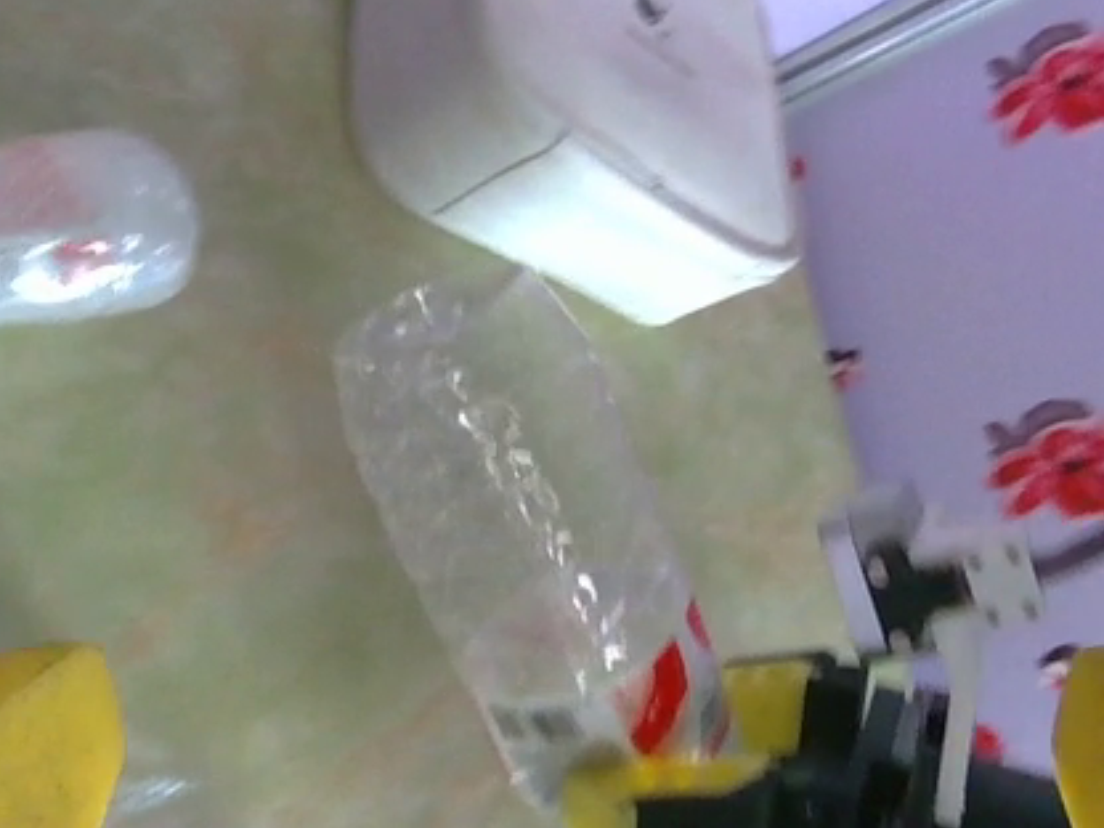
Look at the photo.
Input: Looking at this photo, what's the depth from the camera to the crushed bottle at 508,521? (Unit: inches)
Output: About 10.6 in from the camera.
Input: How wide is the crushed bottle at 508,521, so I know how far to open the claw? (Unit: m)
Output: I'd put it at 0.071 m.
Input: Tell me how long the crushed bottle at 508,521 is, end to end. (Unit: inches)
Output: 5.5 in end to end.
